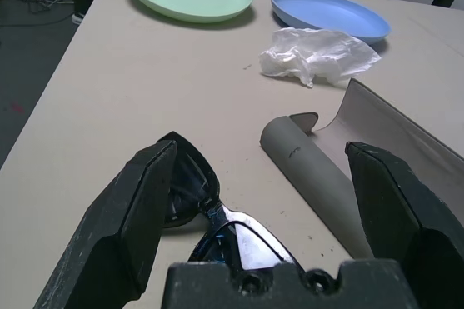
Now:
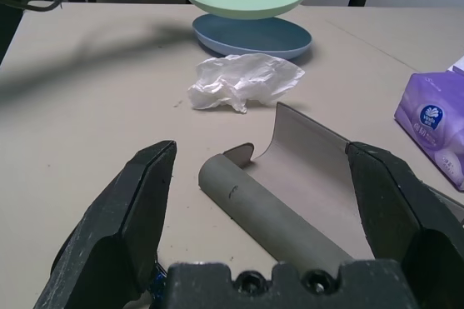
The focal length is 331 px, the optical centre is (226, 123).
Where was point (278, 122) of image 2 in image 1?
[347, 99]
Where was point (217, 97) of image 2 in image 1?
[286, 67]
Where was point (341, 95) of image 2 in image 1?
[411, 90]
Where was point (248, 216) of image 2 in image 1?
[305, 177]
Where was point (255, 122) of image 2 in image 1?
[320, 98]
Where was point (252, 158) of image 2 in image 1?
[313, 130]
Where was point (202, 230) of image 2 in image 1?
[258, 182]
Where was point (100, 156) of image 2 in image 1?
[171, 98]
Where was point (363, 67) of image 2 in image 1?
[440, 67]
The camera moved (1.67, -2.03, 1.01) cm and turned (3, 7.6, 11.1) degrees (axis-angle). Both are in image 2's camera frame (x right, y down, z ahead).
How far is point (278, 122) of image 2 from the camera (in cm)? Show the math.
Match in image 1: (347, 99)
Lens distortion: small
Without the rotation = (347, 99) rotated by (-3, -7.6, -11.1) degrees = (294, 99)
Parallax in y = 99 - 122 = -23 px
Pixels from centre = 99 - 123 = -24 px
Depth = (focal length * move down - pixels from centre * move ahead) / parallax = (331 * (-2.03) - (-24) * 1.01) / (-23) = (-671.93 - (-24.24)) / (-23) = -647.69 / (-23) = 28.2 cm
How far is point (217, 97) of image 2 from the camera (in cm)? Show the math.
Match in image 1: (286, 67)
Lens distortion: small
Without the rotation = (286, 67) rotated by (-3, -7.6, -11.1) degrees = (231, 79)
Parallax in y = 79 - 97 = -18 px
Pixels from centre = 79 - 123 = -44 px
Depth = (focal length * move down - pixels from centre * move ahead) / parallax = (331 * (-2.03) - (-44) * 1.01) / (-18) = (-671.93 - (-44.44)) / (-18) = -627.49 / (-18) = 34.9 cm
